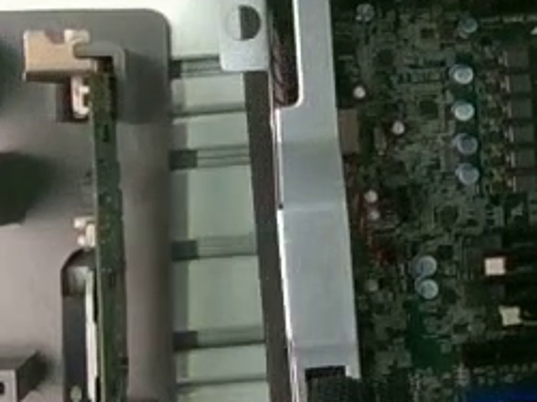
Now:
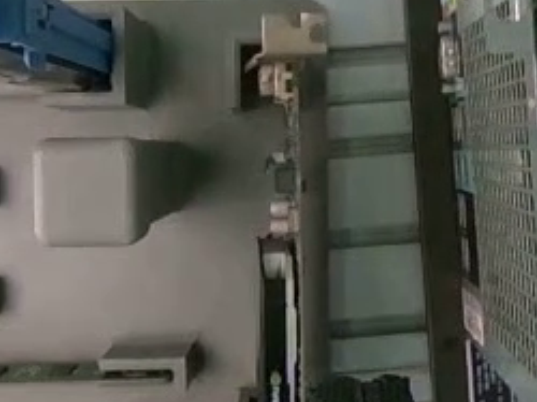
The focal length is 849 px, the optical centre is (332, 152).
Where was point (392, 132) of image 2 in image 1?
[235, 143]
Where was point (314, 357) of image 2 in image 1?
[148, 370]
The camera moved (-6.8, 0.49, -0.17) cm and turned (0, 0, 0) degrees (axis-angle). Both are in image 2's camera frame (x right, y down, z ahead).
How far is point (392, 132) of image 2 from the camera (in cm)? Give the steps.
Match in image 1: (235, 143)
Lens distortion: small
Without the rotation = (235, 143) rotated by (0, 0, 0) degrees = (235, 143)
Disparity in x = 235 − 392 = -157 px
Pixels from centre = 235 − 332 = -97 px
Depth = (focal length × move right − pixels from centre × move ahead) ÷ disparity = (849 × (-6.8) − (-97) × (-0.17)) ÷ (-157) = (-5773.2 − 16.49) ÷ (-157) = -5789.69 ÷ (-157) = 36.9 cm
